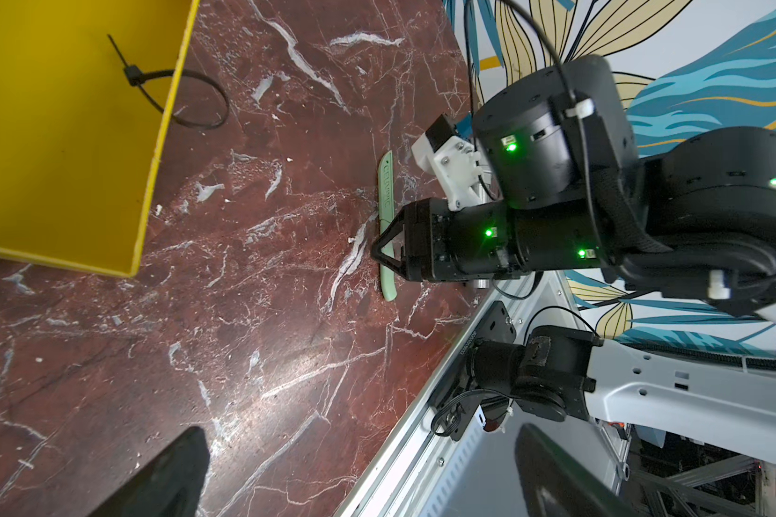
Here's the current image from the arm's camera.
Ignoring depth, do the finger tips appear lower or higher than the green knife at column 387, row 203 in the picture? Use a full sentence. In the picture, the finger tips appear lower than the green knife at column 387, row 203.
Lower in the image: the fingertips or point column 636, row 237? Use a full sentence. The fingertips are lower in the image.
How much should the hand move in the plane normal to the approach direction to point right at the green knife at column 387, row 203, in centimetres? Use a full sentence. Aligning the claw with the green knife at column 387, row 203 in gripper coordinates takes 3.3 centimetres right and 2.7 centimetres down.
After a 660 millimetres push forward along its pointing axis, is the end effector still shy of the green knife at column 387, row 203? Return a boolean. False
